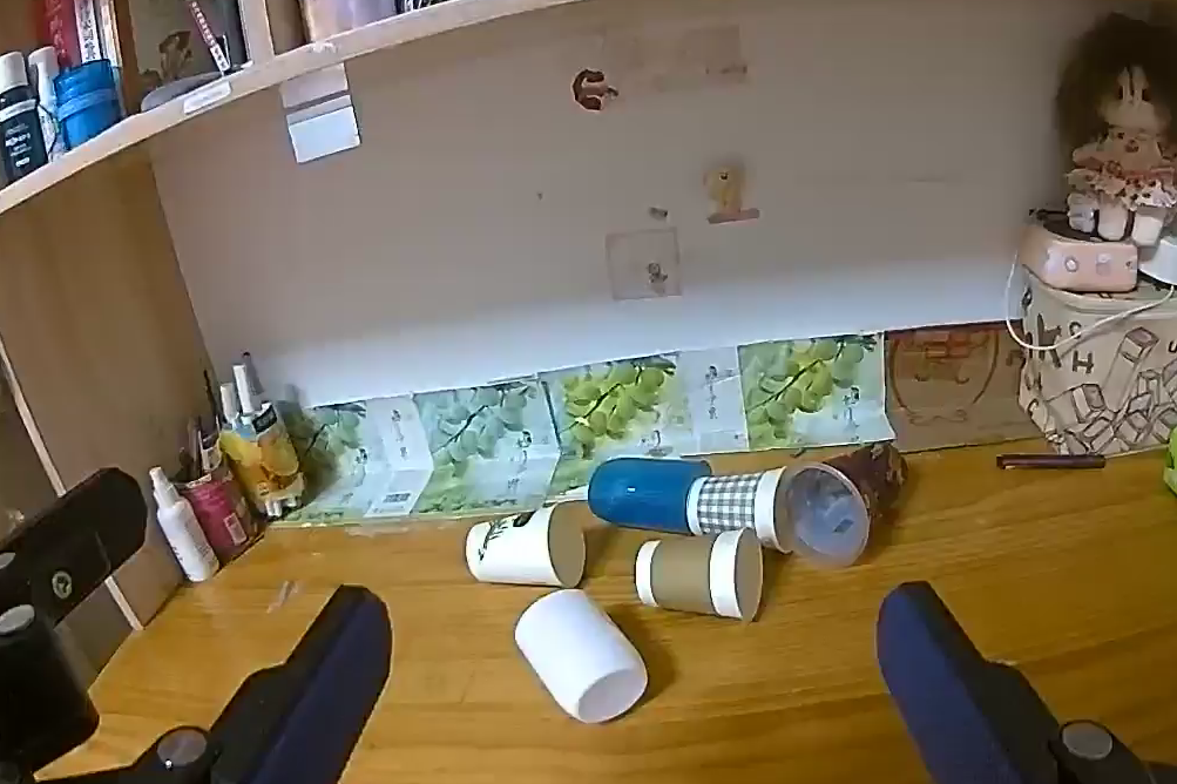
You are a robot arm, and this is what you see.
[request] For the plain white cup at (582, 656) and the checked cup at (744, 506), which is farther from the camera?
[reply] checked cup
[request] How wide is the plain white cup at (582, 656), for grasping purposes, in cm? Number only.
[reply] 6.6
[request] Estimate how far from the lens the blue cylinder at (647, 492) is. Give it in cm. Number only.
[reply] 63.3
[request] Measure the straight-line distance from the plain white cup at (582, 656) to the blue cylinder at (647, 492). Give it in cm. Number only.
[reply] 20.2
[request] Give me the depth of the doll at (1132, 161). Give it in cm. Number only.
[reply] 53.2
